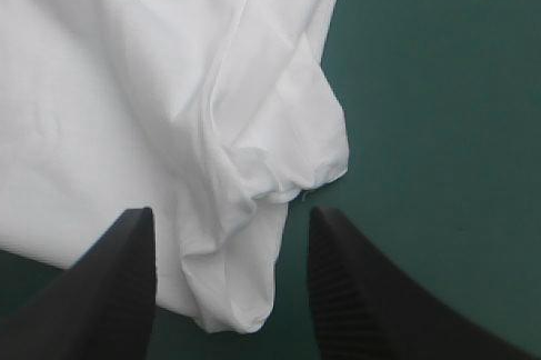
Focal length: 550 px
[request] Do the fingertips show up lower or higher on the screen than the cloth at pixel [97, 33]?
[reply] lower
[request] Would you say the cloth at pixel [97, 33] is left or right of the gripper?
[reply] left
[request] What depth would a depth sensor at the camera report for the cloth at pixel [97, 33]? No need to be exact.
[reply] 26cm
